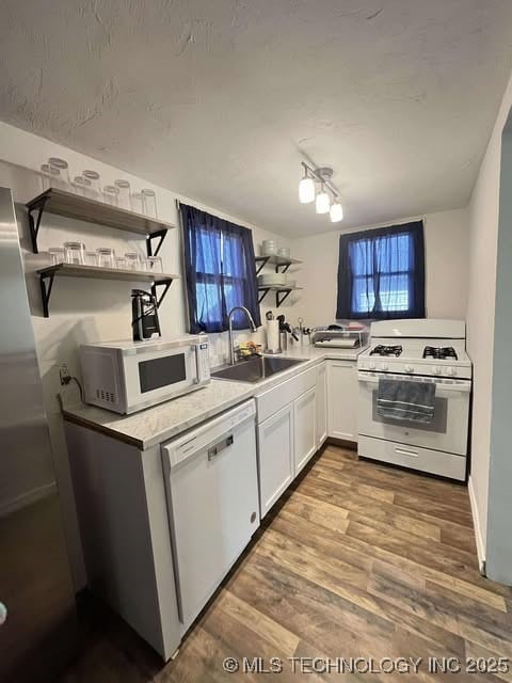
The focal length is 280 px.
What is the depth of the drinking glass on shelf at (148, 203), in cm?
177.4
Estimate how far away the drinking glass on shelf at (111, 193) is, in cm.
155.3
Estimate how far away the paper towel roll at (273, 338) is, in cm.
278.5
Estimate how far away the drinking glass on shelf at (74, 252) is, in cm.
133.2
